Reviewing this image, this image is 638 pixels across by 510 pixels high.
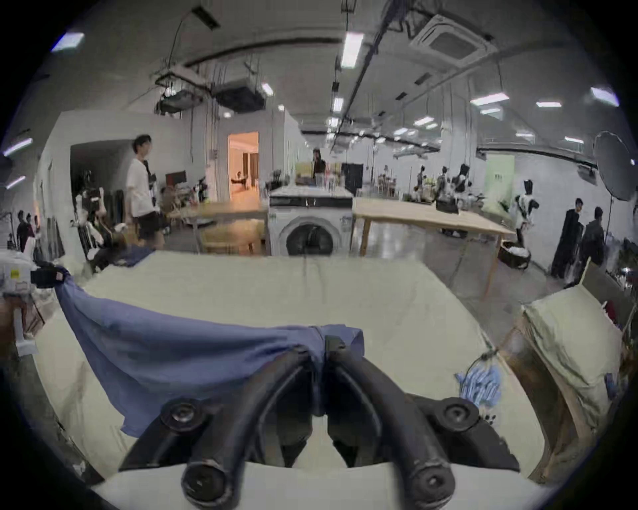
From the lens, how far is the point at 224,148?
5.178 meters

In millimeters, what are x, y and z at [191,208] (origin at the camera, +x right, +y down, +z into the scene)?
(-1198, -441, 1483)

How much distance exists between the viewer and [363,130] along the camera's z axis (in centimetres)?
638.9

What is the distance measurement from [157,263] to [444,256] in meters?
3.310

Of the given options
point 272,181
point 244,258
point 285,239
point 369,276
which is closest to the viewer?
point 369,276

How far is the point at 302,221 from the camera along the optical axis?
129.1 cm

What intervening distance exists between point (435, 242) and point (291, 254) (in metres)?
2.897

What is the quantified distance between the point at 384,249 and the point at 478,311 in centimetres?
160.1

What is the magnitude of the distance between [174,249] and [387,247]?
3.297 metres

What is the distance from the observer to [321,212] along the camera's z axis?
125.8 centimetres

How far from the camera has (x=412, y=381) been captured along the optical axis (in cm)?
36.3

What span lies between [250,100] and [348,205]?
5244mm

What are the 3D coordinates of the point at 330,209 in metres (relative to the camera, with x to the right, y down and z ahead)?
(0.077, -0.308, 1.253)

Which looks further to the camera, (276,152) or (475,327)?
(276,152)

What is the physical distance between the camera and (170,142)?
3685mm

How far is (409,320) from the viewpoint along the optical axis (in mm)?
564

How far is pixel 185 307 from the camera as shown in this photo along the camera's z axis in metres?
0.564

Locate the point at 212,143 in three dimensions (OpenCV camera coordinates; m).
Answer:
(-3.440, -3.596, 4.766)

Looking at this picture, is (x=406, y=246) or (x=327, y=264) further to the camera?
(x=406, y=246)

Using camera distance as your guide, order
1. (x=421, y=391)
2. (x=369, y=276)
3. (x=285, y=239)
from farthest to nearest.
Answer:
(x=285, y=239) → (x=369, y=276) → (x=421, y=391)

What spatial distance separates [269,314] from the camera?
0.585 metres

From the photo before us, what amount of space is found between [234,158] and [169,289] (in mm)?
6334

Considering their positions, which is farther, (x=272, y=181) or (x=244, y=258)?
(x=272, y=181)
